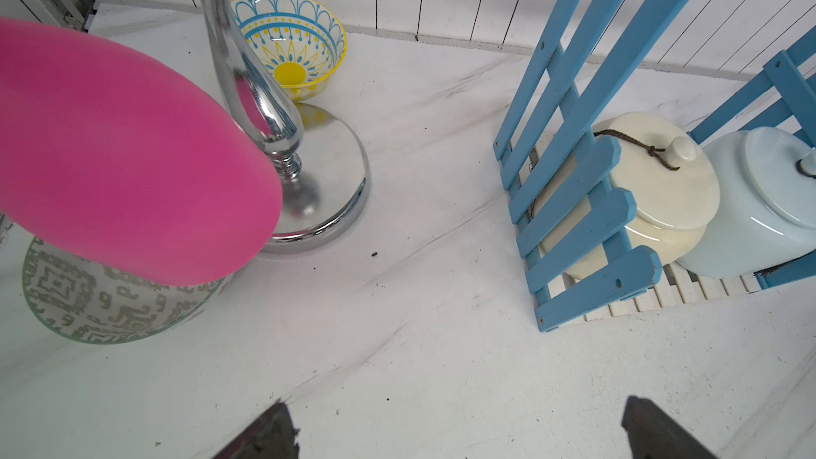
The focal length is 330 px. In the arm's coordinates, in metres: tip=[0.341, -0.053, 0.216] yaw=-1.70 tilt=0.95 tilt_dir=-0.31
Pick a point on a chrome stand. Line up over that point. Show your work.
Chrome stand: pixel (322, 168)
Where the gripper would land: (393, 407)
Error right in the picture: about -0.081 m
Error up in the picture: about 0.188 m
Picture right, in the arm's axes = (cos(yaw), sin(yaw)) = (cos(-1.70), sin(-1.70)) = (-0.129, -0.992)
Picture up, in the arm's axes = (-sin(yaw), cos(yaw)) = (0.992, -0.129)
Move = error right * picture right + error up * picture up = -0.081 * (-0.129, -0.992) + 0.188 * (0.992, -0.129) = (0.197, 0.056) m
Goal = tip + move = (0.341, -0.053) + (0.197, 0.056) = (0.538, 0.003) m
Distance to move = sqrt(0.197^2 + 0.056^2) = 0.205 m
Already lined up (within 0.02 m)? 0.205 >= 0.02, so no
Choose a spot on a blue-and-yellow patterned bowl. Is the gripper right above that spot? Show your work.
Blue-and-yellow patterned bowl: pixel (292, 31)
Where the gripper would land: (393, 407)
Error right in the picture: about -0.135 m
Error up in the picture: about 0.340 m
Picture right, in the arm's axes = (cos(yaw), sin(yaw)) = (cos(-1.70), sin(-1.70)) = (-0.129, -0.992)
Picture up, in the arm's axes = (-sin(yaw), cos(yaw)) = (0.992, -0.129)
Move = error right * picture right + error up * picture up = -0.135 * (-0.129, -0.992) + 0.340 * (0.992, -0.129) = (0.355, 0.090) m
Goal = tip + move = (0.341, -0.053) + (0.355, 0.090) = (0.696, 0.037) m
Distance to move = sqrt(0.355^2 + 0.090^2) = 0.366 m
Lined up (within 0.02 m)? 0.366 >= 0.02, so no
